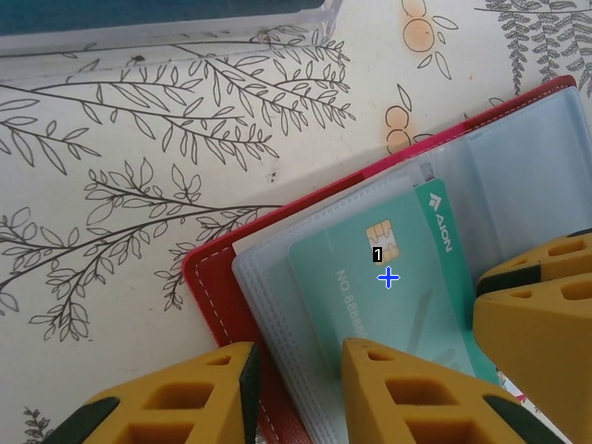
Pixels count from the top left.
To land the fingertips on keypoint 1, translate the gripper 0.025 metres to the right, 0.014 metres up and 0.016 metres forward.
